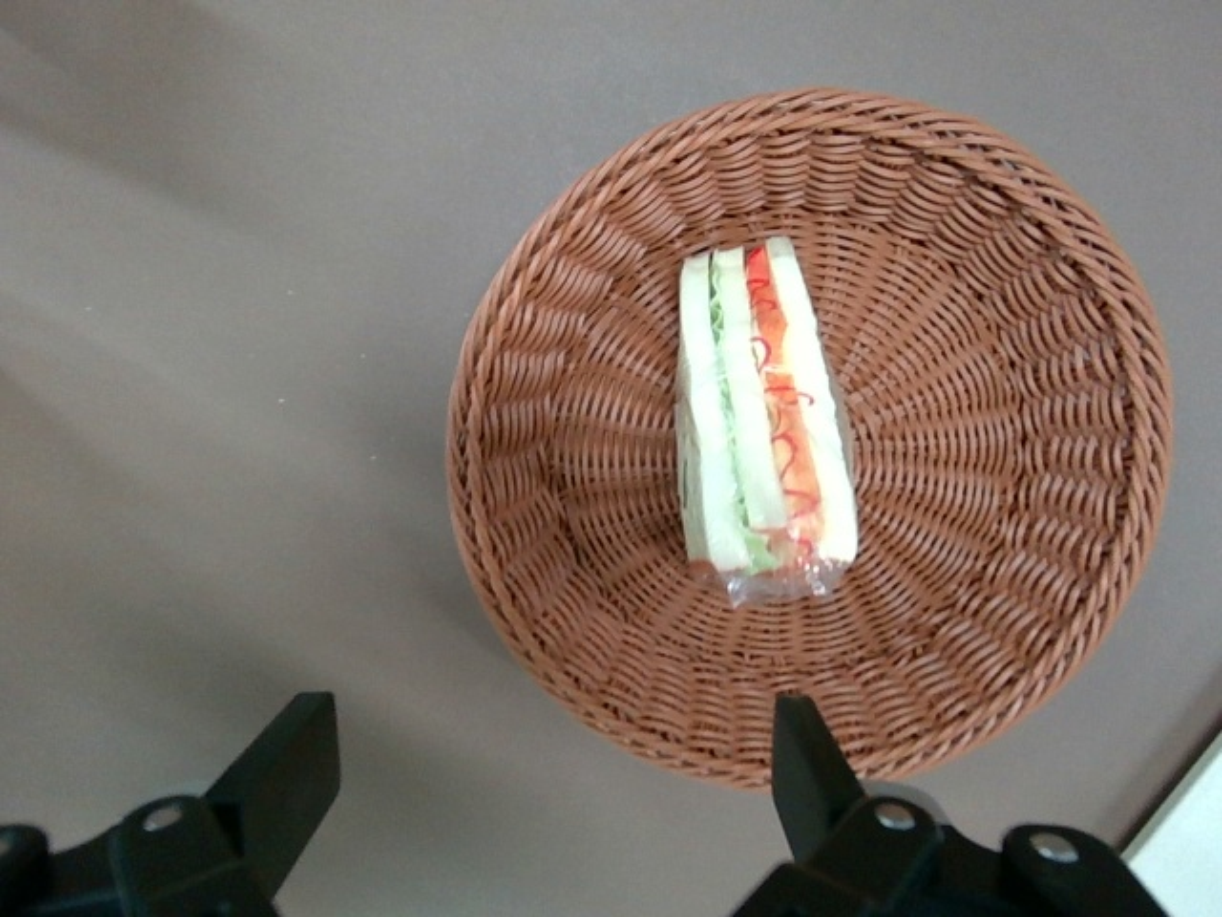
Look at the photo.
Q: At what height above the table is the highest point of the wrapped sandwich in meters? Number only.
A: 0.133
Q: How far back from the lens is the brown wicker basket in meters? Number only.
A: 0.332
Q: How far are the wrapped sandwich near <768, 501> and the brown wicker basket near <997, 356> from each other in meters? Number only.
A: 0.165
